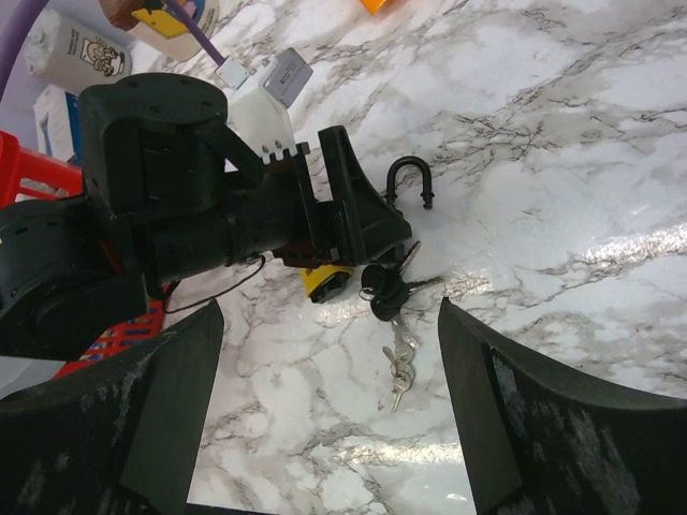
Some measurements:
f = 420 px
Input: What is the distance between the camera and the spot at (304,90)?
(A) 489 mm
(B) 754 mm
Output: (A)
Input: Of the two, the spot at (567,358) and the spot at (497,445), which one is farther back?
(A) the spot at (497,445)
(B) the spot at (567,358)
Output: (B)
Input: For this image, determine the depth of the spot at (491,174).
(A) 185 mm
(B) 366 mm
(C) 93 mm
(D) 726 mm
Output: (B)
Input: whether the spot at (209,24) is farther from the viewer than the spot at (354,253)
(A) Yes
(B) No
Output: (A)
